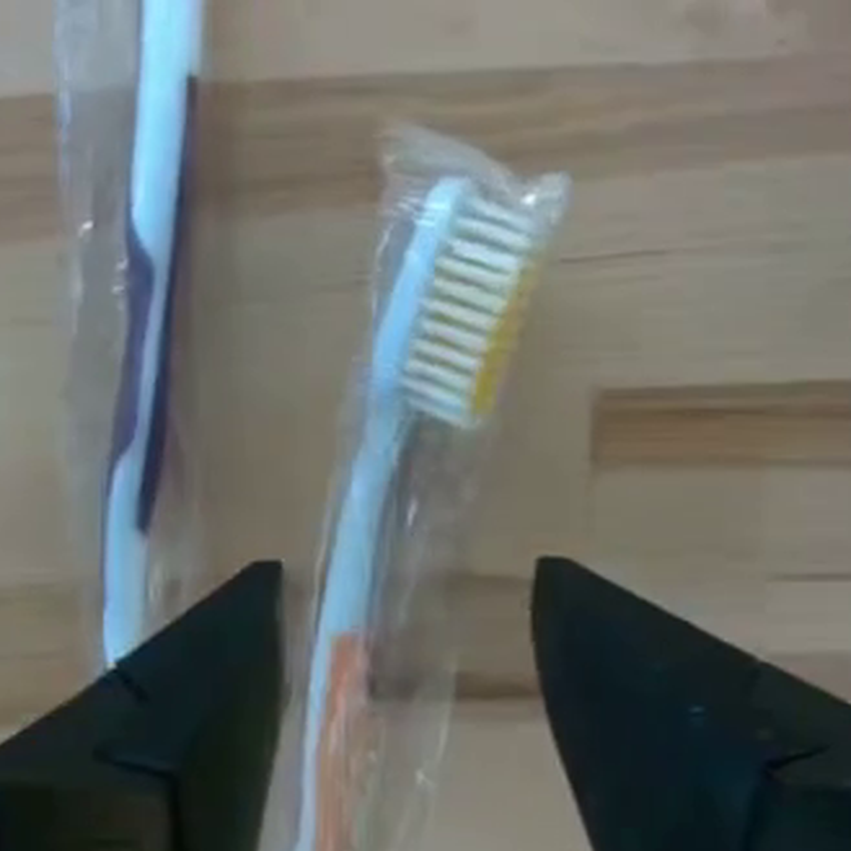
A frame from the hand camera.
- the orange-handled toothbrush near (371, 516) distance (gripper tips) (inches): 0.7
